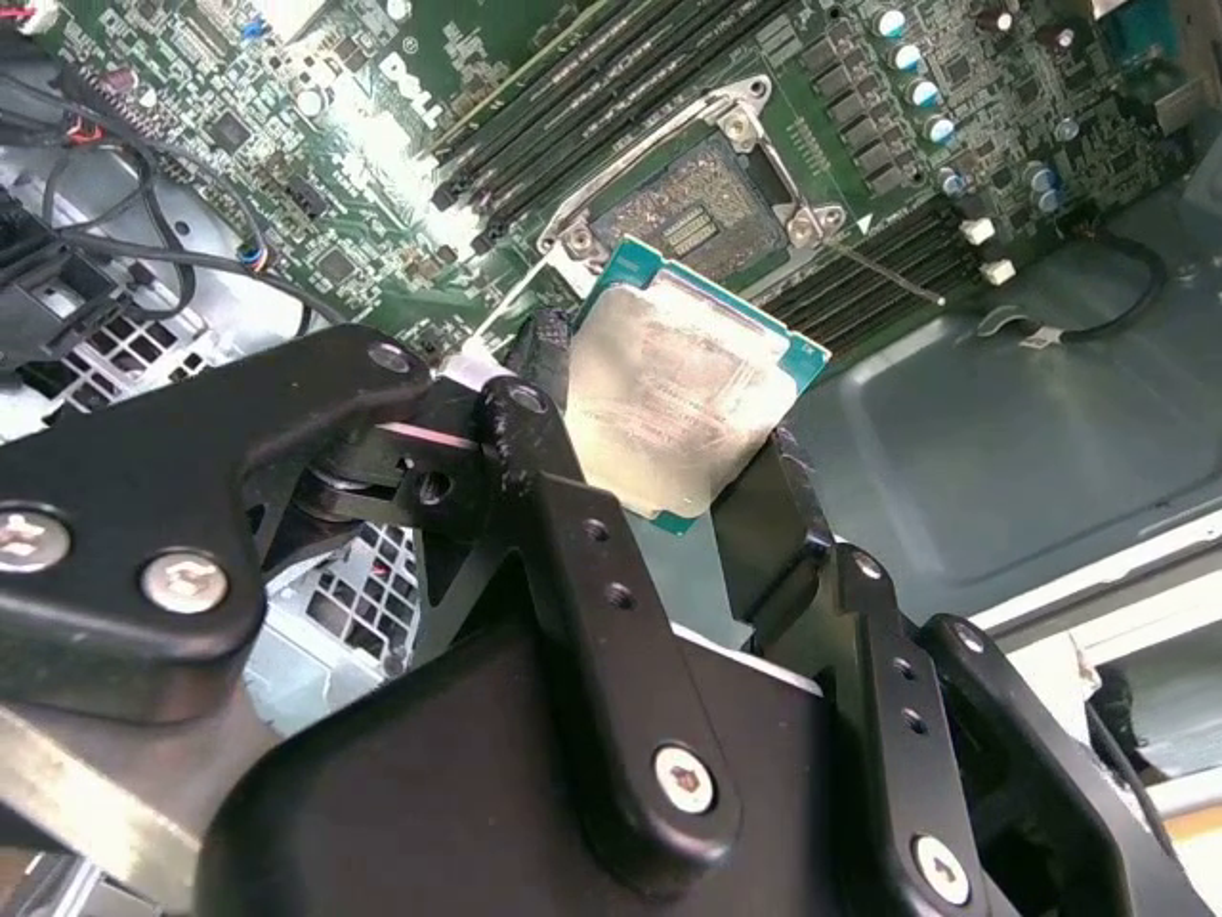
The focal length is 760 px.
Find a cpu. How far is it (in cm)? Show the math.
Pixel: (688, 402)
Opposite edges: (580, 312), (754, 453)
Span in pixels = sqrt((754 - 580)**2 + (453 - 312)**2) = 224 px
True span ~ 4.4 cm
Distance from the camera = focal length * true span / span in pixels = 760 * 4.4 / 224 = 14.9 cm
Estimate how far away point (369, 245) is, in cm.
29.8
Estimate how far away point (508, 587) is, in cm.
9.2
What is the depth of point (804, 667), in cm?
10.4
